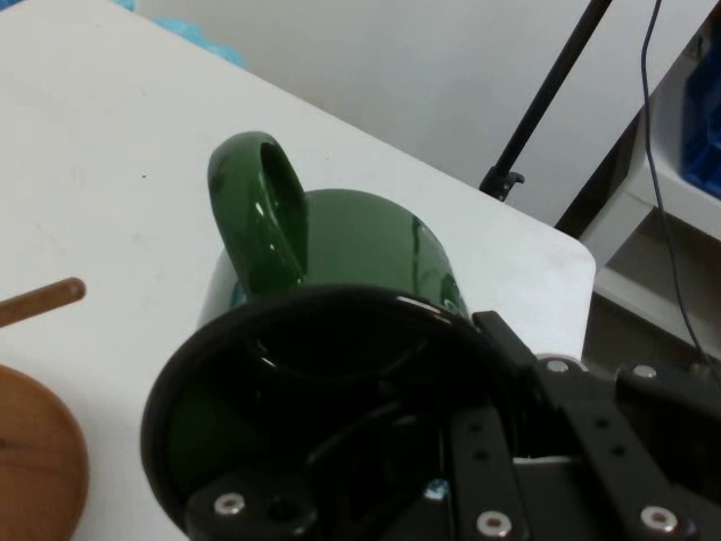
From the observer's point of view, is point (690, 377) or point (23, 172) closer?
point (690, 377)

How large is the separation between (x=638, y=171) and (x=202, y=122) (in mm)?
855

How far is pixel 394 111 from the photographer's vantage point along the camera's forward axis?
3.542 feet

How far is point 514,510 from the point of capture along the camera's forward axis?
0.098 metres

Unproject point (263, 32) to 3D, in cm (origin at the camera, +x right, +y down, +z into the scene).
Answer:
(-13.9, -34.3, 99.8)

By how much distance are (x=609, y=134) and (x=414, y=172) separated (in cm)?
48.1

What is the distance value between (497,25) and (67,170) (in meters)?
0.658

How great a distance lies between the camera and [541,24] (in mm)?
958

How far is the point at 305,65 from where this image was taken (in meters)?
1.032

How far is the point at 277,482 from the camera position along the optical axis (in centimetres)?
11.8

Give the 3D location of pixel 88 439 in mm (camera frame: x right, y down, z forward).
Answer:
(-154, 95, 393)

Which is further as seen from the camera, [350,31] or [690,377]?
[350,31]

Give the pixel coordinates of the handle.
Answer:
[261,210]

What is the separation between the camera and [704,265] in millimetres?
1717

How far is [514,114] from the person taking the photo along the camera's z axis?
1.063 meters

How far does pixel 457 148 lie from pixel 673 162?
17.00 inches

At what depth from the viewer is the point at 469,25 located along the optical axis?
96.9 cm

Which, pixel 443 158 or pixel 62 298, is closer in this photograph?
pixel 62 298
